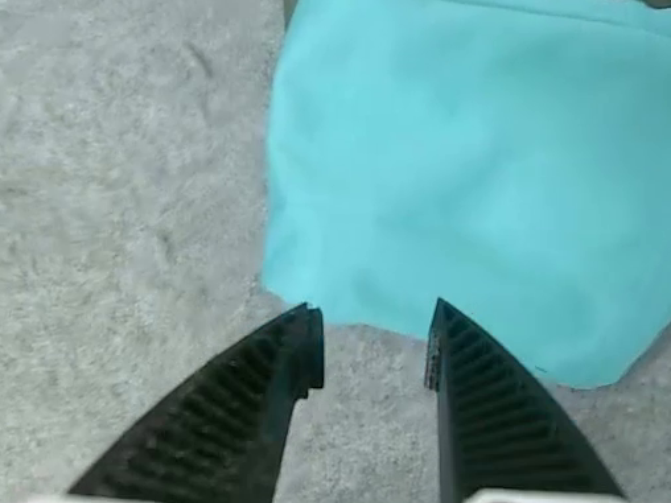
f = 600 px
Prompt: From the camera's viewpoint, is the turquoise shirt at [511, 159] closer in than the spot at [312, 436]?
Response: yes

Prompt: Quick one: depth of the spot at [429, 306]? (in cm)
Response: I'd say 23.2 centimeters.

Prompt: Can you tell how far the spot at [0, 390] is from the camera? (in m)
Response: It's roughly 0.285 meters from the lens.

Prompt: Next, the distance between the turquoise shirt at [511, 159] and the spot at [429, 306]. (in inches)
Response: 2.5 inches

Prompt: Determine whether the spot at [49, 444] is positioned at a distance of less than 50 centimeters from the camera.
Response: yes

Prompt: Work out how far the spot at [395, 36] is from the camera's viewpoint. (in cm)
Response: About 22.4 centimeters from the camera.

